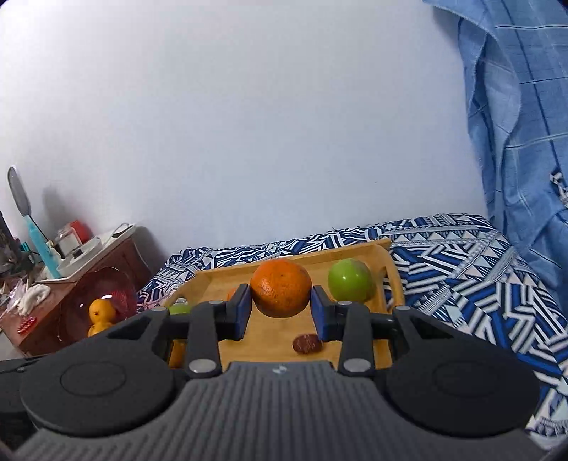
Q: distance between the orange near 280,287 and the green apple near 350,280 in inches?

7.6 inches

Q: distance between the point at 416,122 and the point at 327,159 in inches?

8.3 inches

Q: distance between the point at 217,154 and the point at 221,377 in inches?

23.4 inches

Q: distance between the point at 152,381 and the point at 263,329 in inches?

11.8 inches

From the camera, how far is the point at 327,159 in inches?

21.5 inches

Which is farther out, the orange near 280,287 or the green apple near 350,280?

The green apple

